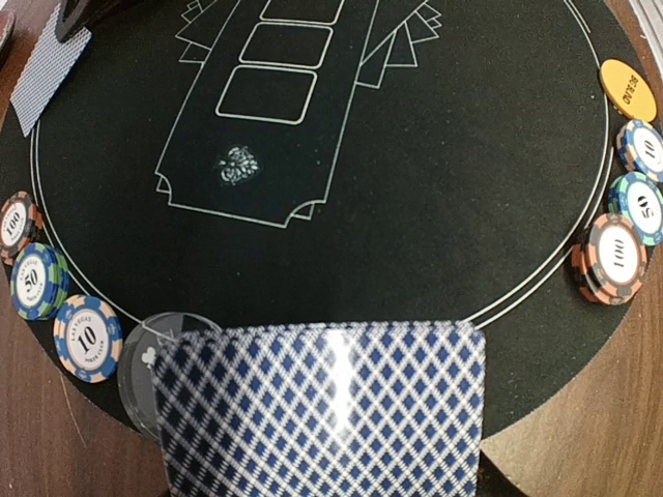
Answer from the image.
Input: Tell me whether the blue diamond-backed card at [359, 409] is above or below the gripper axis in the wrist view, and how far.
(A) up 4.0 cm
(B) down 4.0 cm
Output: A
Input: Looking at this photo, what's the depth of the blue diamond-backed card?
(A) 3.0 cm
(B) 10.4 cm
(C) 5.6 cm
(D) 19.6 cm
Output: C
